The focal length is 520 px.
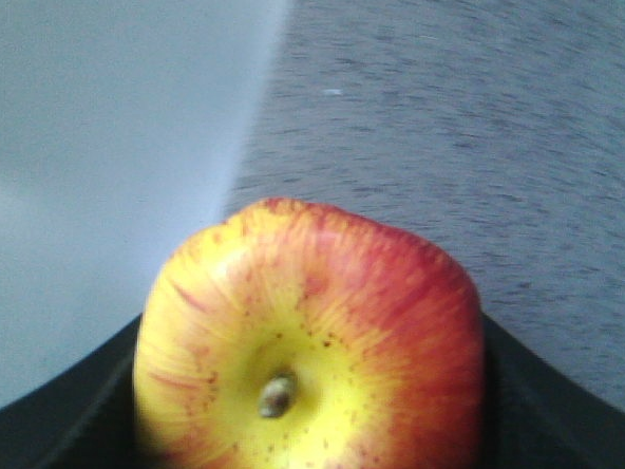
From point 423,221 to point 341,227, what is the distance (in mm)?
161

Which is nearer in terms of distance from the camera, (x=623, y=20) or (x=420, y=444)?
(x=420, y=444)

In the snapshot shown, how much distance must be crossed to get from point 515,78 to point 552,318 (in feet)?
0.372

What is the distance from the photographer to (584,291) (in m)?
0.234

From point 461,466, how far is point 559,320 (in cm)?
16.7

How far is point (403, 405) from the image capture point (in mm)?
85

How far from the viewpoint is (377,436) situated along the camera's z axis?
84 mm

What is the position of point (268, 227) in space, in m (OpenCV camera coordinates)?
(-0.007, -0.001, 0.088)

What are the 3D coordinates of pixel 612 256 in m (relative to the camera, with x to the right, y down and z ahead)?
(0.134, 0.010, 0.235)

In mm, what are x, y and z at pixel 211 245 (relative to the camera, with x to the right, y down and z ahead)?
(-17, 2, 90)

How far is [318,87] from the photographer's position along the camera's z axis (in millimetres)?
255

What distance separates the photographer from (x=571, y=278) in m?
0.235

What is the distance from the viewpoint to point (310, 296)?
86mm

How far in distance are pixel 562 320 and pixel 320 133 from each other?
0.454 feet

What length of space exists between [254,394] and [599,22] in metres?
0.255

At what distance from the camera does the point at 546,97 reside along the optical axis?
24.7 centimetres

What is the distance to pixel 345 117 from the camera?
0.252 meters

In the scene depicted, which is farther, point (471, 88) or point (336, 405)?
point (471, 88)

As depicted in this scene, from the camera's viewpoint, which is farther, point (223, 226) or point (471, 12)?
point (471, 12)

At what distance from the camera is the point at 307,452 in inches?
3.40

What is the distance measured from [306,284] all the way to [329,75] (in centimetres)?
19.1
